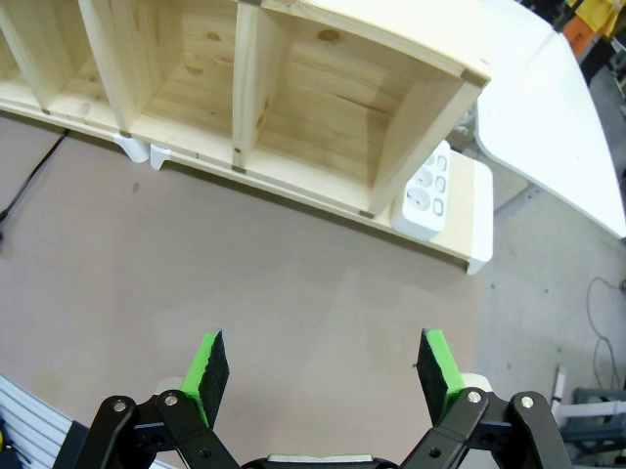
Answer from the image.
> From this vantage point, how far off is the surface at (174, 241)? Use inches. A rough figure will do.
Around 19 inches
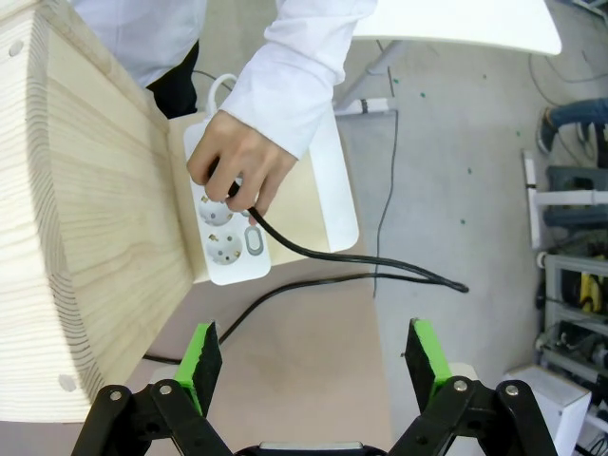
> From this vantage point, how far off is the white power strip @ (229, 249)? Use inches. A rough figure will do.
Around 14 inches
